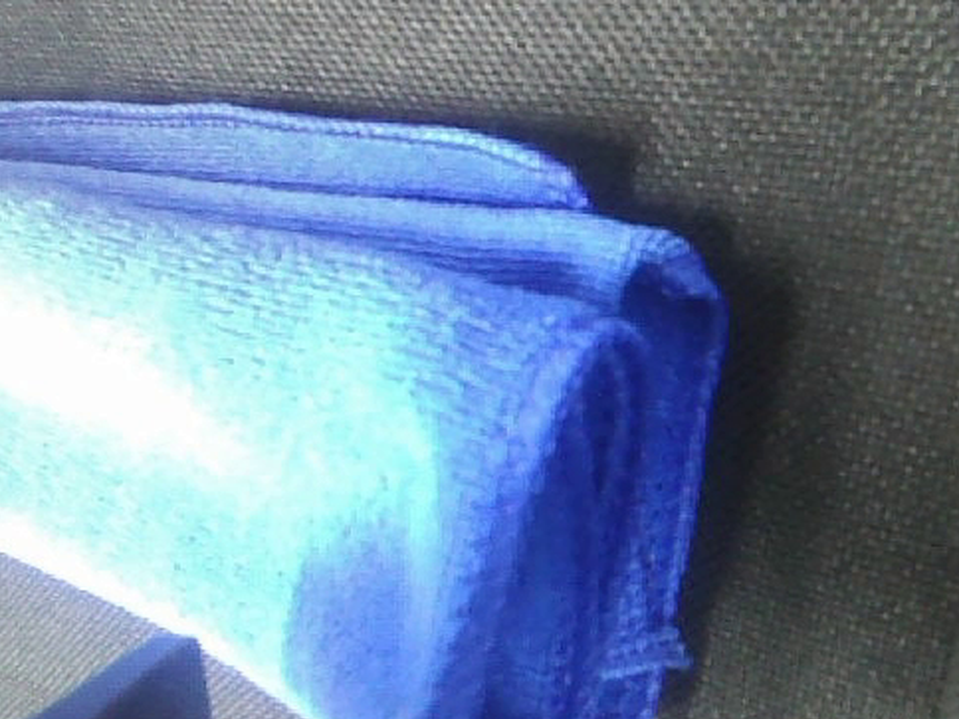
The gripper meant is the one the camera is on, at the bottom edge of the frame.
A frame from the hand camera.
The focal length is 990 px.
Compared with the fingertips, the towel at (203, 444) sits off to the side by 45mm to the left.
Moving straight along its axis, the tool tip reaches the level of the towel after 14mm.
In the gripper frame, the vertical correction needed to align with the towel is 28mm up.
